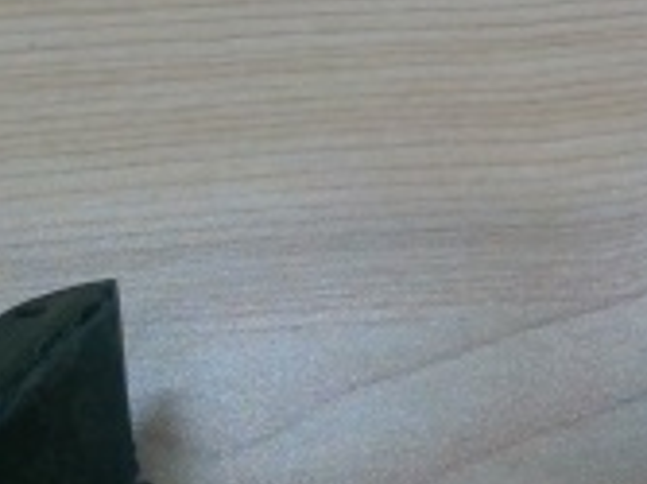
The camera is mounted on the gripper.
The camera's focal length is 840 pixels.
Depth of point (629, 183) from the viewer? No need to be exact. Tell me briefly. 117 mm, roughly.
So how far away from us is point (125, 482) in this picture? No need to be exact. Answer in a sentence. Point (125, 482) sits about 91 mm away.
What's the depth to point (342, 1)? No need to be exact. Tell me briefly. Maybe 137 mm.
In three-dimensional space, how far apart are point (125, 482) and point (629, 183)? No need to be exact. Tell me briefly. approx 78 mm
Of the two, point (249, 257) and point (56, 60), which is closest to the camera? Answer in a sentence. Point (249, 257) is closer.
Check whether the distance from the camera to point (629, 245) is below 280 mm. Yes.
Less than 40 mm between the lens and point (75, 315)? No.
